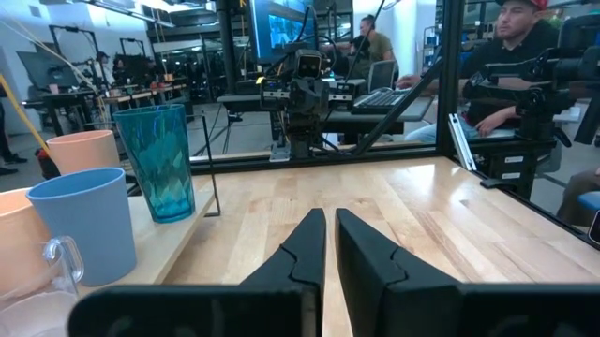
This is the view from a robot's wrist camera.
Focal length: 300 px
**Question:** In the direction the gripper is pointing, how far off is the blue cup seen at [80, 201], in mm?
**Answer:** 145 millimeters

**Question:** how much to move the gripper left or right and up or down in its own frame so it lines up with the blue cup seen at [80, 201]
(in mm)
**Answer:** Left: 209 millimeters, then down: 61 millimeters

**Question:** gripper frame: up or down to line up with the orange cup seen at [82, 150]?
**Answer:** Down

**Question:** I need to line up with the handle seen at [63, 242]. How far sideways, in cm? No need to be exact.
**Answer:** Left: 20 centimeters

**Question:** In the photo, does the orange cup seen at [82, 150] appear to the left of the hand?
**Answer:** Yes

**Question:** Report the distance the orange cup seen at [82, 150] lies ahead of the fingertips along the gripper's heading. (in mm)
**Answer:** 274 millimeters

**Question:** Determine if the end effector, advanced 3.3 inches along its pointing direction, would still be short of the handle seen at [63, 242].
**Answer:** Yes

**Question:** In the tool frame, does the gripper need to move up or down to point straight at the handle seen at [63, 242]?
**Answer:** Down

